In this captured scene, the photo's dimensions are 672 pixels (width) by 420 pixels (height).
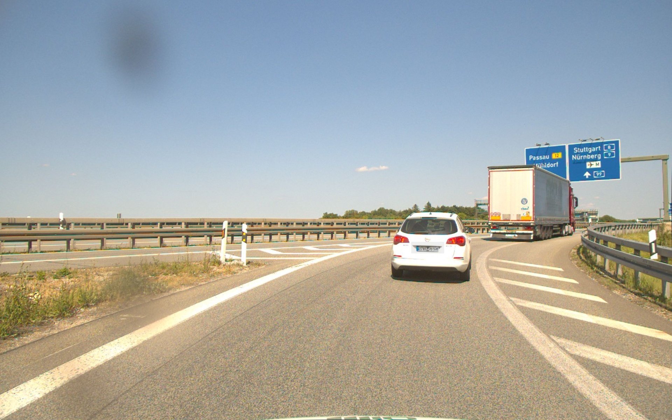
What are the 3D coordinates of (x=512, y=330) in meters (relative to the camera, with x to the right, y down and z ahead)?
(2.27, 1.57, 7.49)

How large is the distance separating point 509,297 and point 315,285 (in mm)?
3691

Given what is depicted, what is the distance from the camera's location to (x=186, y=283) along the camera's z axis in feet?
36.4

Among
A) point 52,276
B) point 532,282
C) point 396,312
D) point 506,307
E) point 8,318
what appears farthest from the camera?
point 532,282

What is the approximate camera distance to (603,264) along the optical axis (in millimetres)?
17901

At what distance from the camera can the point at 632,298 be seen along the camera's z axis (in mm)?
11031

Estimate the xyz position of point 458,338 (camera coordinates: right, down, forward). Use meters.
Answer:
(1.44, 1.54, 6.95)

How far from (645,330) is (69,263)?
1269 cm

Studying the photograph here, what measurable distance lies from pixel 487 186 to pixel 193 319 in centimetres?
2643

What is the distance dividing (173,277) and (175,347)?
563cm

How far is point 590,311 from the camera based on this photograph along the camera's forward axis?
30.1 ft

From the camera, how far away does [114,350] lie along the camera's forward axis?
19.2 ft

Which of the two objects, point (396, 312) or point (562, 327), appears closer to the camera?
point (562, 327)

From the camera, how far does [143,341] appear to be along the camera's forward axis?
6.28 meters

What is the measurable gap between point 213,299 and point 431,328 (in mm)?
3732

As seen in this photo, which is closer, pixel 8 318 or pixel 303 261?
pixel 8 318

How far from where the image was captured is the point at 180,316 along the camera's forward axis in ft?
25.5

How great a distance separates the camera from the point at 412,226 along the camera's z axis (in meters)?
11.8

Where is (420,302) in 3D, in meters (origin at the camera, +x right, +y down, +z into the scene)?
(1.35, 1.55, 9.61)

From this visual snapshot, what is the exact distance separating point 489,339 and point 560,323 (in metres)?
1.70

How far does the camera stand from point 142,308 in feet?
26.9

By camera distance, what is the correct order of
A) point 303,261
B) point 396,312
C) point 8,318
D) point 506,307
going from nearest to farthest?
point 8,318 → point 396,312 → point 506,307 → point 303,261

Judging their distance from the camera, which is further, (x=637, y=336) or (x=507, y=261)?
(x=507, y=261)
